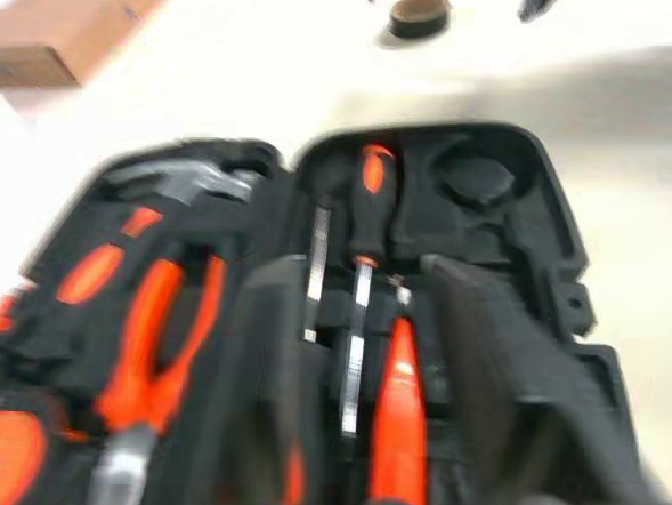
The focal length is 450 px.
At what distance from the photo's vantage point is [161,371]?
0.671ft

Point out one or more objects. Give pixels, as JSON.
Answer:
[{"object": "small tape ring", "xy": [419, 15]}]

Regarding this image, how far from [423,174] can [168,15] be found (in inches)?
18.12

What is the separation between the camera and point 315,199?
259mm

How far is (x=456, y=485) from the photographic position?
0.160 meters

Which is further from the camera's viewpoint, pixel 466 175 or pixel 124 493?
pixel 466 175

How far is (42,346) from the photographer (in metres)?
0.217

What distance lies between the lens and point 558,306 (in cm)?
18.0

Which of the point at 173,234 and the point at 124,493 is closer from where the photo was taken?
the point at 124,493

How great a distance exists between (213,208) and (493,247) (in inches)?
6.11

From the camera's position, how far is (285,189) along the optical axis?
0.257m

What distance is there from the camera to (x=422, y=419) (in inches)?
6.80

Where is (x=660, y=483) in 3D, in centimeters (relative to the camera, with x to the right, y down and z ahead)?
(11.6, 8.3, 16.1)

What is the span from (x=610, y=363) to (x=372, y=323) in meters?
0.092

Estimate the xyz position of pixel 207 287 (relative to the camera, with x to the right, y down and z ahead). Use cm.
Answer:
(-6.6, 1.8, 23.0)

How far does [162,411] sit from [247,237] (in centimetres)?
9.5

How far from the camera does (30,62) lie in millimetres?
443

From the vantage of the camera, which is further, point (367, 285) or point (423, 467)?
point (367, 285)
